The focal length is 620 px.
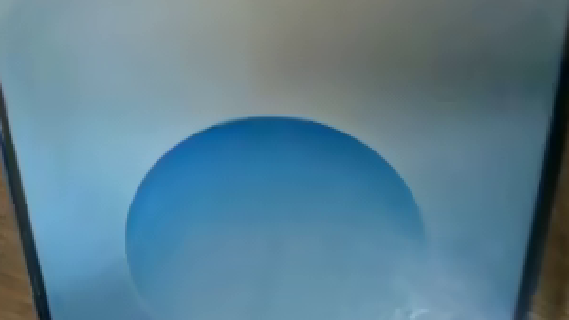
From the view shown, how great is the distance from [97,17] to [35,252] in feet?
0.13

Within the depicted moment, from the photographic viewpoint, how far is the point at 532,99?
8.0 centimetres

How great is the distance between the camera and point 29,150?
8.8 cm

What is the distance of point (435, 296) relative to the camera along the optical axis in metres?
0.09

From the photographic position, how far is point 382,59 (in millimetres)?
80

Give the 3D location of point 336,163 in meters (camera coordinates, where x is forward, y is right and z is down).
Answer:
(0.085, 0.007, 0.001)

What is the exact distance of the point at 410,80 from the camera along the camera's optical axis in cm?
8.0

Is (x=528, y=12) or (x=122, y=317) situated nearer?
(x=528, y=12)

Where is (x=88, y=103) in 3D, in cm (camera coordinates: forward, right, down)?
(8.5, -2.6, -0.8)

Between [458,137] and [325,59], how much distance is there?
21 mm

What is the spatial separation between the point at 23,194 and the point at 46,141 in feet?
0.03

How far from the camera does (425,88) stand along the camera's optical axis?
0.08m

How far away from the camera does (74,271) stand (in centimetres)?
9.6

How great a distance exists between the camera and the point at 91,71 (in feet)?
0.27

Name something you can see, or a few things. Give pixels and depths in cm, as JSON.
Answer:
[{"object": "phone", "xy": [281, 201], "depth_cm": 8.8}]
